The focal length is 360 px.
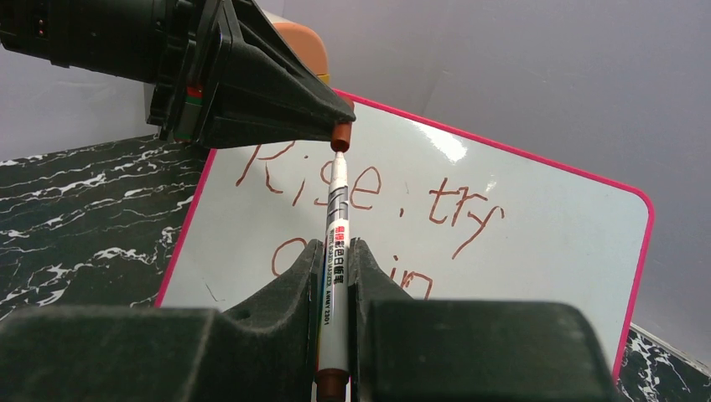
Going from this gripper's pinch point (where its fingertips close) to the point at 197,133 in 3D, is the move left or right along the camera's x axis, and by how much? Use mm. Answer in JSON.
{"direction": "left", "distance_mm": 70}

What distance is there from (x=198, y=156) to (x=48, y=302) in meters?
0.341

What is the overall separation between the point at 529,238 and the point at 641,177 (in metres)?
0.341

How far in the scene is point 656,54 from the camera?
486 millimetres

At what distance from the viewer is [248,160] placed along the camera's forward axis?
0.332 meters

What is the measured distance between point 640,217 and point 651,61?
0.944 ft

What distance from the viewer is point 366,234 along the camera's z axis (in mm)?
331

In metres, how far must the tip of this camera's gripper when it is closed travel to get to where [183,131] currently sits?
0.096

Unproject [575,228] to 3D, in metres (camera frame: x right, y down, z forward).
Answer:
(0.206, 0.022, 0.340)

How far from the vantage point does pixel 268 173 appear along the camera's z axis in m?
0.332

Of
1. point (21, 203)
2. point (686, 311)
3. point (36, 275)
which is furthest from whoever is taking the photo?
point (686, 311)

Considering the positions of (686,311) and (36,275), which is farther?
(686,311)

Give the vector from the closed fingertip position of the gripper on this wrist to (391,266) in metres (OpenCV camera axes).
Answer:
(0.039, 0.038, 0.180)

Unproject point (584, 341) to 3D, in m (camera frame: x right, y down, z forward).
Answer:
(0.020, 0.012, 0.032)

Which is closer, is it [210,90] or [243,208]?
[210,90]

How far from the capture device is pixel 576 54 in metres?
0.536

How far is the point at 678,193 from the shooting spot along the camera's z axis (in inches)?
20.43

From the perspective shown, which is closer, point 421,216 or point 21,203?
point 421,216

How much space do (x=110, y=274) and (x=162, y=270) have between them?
53 mm

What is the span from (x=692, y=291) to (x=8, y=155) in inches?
40.66

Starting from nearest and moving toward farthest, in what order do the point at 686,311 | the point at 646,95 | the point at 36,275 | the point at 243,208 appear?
the point at 243,208 → the point at 36,275 → the point at 646,95 → the point at 686,311

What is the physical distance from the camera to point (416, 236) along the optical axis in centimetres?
33.3

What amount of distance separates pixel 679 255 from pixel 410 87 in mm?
514

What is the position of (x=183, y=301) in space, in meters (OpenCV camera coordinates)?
(-0.152, 0.085, 0.317)

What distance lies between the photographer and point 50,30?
14.3 cm

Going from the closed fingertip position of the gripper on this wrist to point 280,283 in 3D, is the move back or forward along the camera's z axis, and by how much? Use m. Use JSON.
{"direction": "back", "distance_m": 0.053}

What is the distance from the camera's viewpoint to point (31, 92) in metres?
0.536
